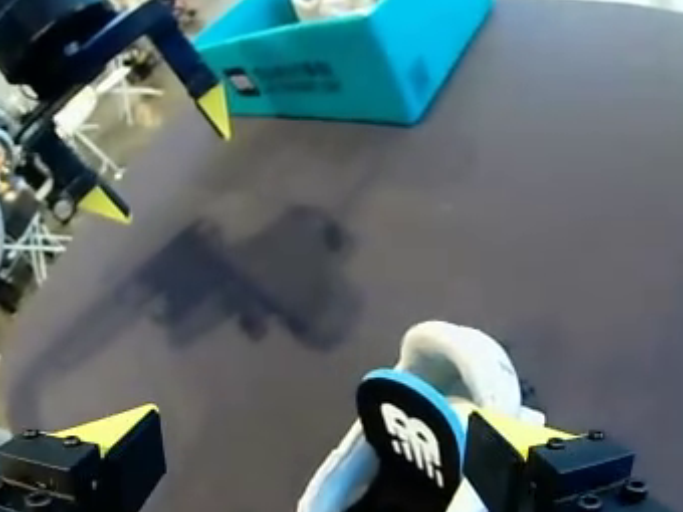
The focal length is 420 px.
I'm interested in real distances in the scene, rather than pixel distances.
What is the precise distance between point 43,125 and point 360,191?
0.300 meters

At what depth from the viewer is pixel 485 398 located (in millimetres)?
174

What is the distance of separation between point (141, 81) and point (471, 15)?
14.808 feet

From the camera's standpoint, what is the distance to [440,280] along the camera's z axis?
0.332 meters

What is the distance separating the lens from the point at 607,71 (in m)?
0.372

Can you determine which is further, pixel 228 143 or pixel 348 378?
pixel 228 143

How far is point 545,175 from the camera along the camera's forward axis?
1.117 feet

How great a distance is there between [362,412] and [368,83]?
349mm

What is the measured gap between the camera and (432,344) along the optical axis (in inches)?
7.16

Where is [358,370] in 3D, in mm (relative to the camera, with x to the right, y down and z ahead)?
(14, 88, 318)

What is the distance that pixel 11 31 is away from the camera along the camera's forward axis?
0.132 meters

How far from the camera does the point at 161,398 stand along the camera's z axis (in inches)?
15.19

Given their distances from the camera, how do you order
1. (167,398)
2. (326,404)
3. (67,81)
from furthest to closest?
(167,398) > (326,404) > (67,81)

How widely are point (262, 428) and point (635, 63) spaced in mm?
542

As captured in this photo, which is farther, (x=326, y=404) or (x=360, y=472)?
(x=326, y=404)

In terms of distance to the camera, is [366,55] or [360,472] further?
[366,55]

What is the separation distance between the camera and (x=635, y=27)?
389 millimetres

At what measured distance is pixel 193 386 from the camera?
1.235 ft

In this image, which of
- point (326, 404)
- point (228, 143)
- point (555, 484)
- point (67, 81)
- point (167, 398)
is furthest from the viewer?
point (228, 143)

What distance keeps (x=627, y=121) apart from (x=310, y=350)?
37.1 centimetres

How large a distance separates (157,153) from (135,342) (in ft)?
1.377

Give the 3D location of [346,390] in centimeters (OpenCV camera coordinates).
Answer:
(0.5, 10.3, 31.3)

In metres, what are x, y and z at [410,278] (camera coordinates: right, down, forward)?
(0.057, 0.018, 0.346)
